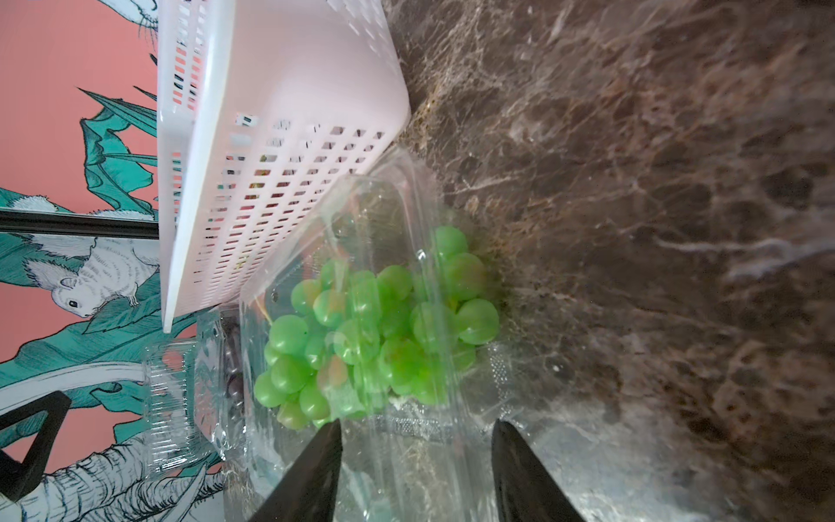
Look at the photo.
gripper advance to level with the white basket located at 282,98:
0.062 meters
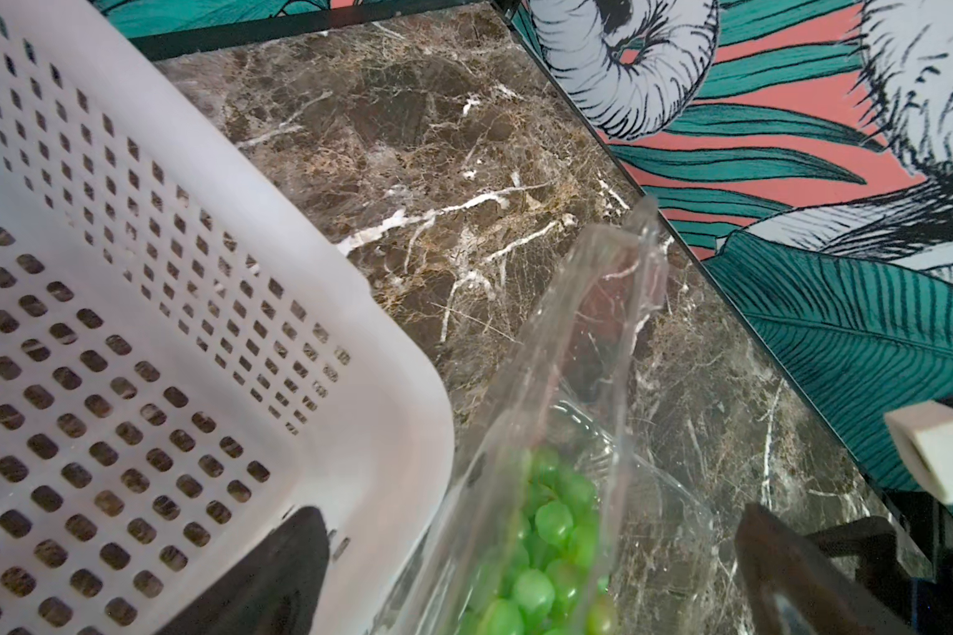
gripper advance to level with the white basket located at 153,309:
0.100 meters
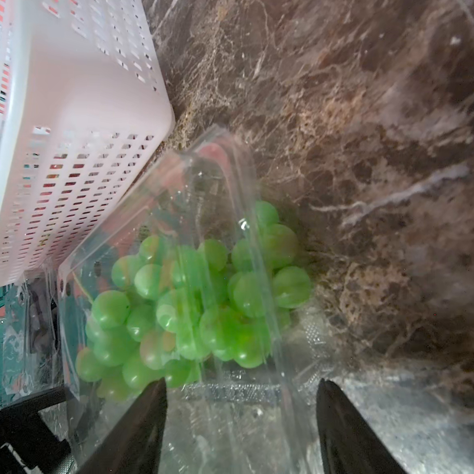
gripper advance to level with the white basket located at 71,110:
0.096 meters
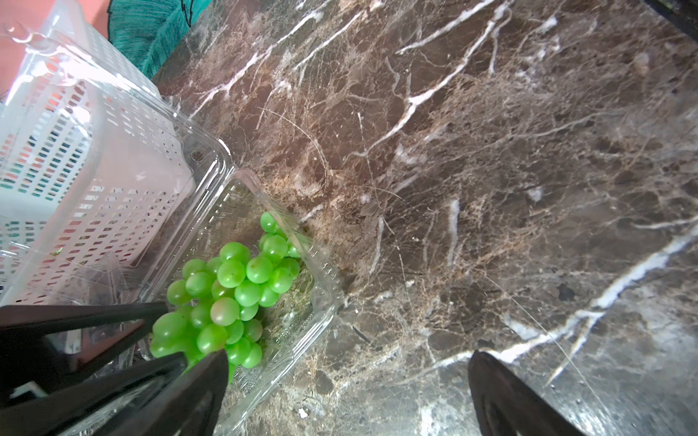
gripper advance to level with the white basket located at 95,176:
0.129 meters
